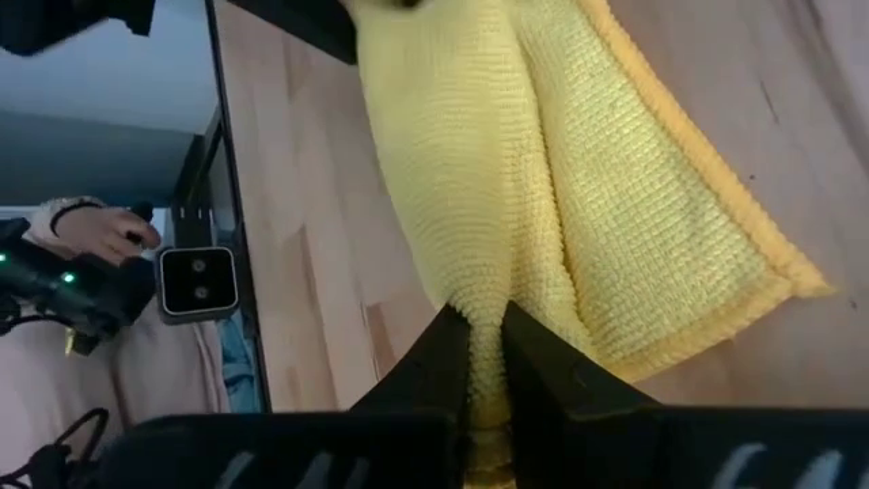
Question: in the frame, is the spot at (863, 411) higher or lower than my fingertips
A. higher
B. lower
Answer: B

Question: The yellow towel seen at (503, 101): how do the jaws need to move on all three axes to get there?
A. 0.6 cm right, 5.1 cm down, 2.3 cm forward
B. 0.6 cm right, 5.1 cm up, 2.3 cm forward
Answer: B

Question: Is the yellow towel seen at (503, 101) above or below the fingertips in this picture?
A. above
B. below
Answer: A

